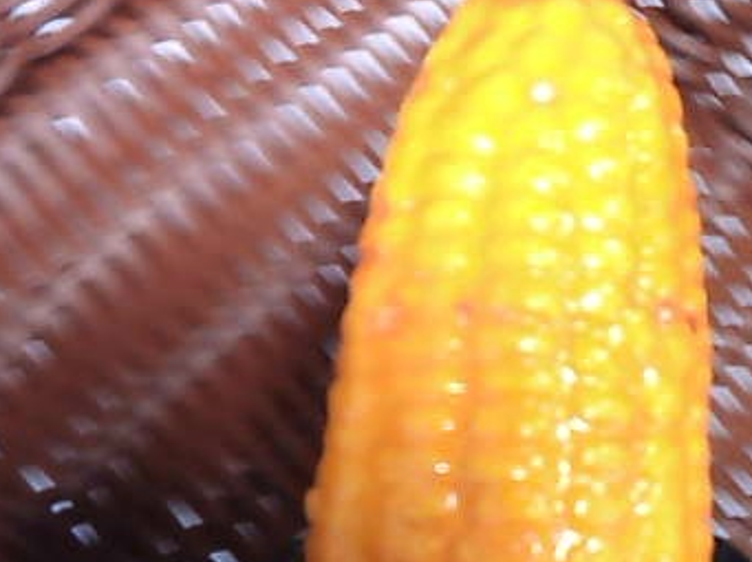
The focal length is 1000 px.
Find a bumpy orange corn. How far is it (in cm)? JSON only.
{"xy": [519, 428], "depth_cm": 9.7}
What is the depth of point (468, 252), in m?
0.102
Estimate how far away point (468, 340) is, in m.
0.100
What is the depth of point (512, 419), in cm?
9.7
